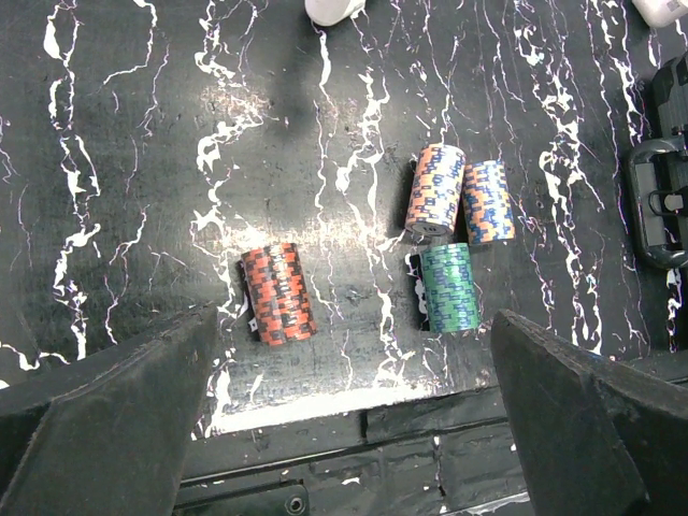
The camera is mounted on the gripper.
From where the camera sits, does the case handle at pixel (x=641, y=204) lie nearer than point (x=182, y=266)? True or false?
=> False.
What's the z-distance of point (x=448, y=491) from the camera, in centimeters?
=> 37.4 cm.
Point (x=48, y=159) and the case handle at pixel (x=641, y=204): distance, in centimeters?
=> 52.7 cm.
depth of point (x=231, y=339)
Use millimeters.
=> 337 mm.
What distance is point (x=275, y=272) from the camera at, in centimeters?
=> 31.4 cm.
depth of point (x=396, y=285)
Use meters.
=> 0.383 m.
